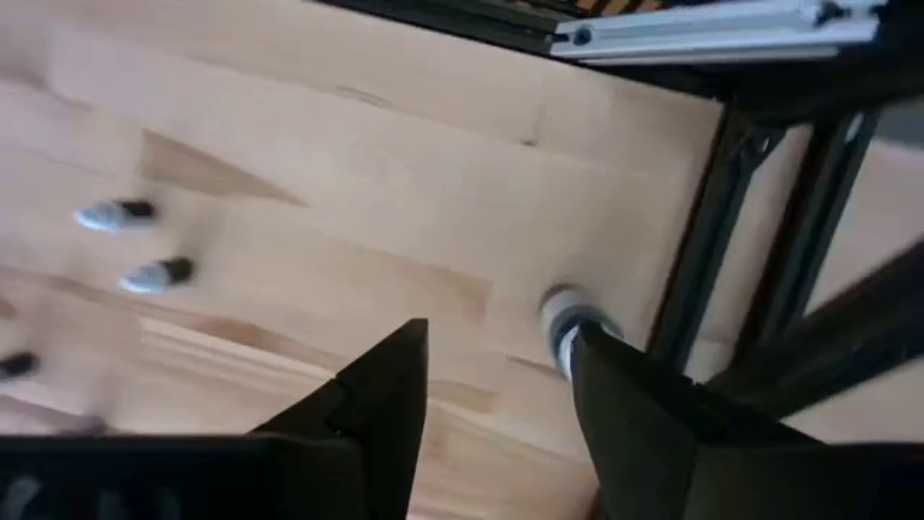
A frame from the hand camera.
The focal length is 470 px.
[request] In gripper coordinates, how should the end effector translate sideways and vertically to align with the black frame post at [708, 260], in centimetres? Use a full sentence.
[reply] In the tool frame, pointing the fingers straight at the black frame post at [708, 260] calls for a shift of 13.4 cm to the right and 3.7 cm down.
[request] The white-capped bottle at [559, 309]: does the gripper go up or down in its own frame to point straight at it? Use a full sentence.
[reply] In the tool frame, the vertical direction toward the white-capped bottle at [559, 309] is down.
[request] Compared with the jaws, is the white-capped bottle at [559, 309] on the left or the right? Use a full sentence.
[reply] The white-capped bottle at [559, 309] is positioned to the gripper's right.
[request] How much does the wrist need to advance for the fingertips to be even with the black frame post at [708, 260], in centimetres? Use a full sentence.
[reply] To be level with the black frame post at [708, 260], the gripper must still advance 16.6 cm.
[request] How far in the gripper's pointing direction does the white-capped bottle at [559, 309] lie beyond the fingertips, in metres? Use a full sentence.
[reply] The remaining forward travel before the fingers are even with the white-capped bottle at [559, 309] is 0.161 m.
